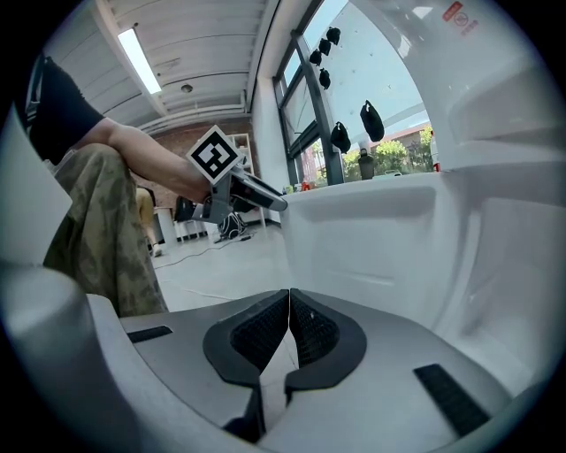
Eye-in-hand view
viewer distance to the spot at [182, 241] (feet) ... 7
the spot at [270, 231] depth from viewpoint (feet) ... 6
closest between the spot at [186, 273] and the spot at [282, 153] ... spot at [186, 273]
